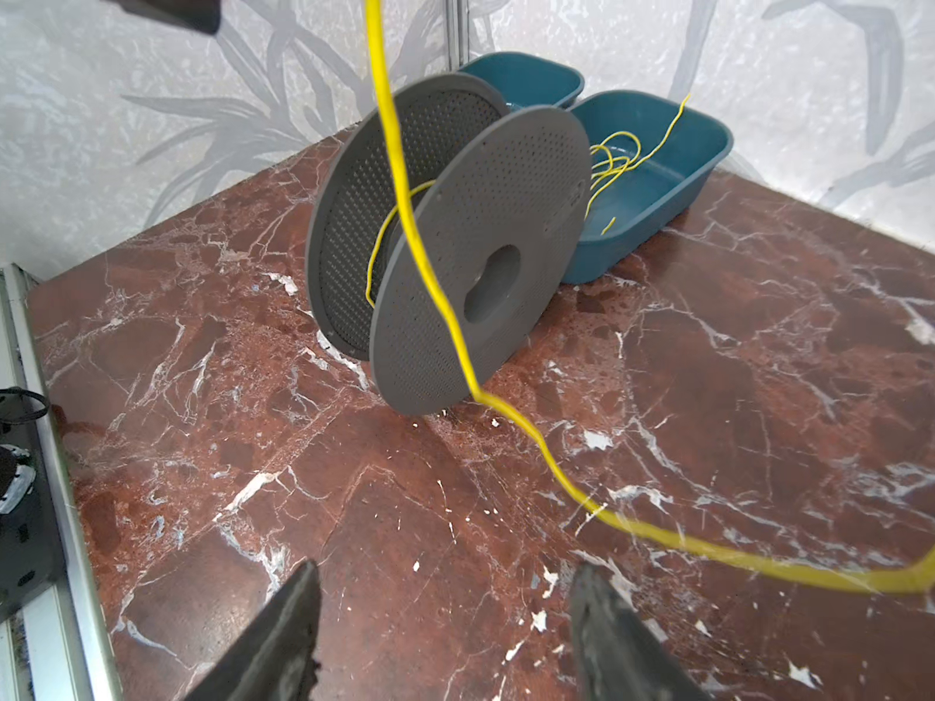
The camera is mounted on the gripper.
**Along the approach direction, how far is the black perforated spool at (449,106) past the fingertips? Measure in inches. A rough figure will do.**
Still 8 in.

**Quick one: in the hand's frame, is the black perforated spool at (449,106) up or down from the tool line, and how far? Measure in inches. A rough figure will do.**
It's 4 in up.

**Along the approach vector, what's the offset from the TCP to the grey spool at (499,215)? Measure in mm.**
Around 167 mm to go.

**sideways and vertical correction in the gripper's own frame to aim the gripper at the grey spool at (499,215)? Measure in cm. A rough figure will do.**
The gripper should go 4 cm right and 5 cm up.

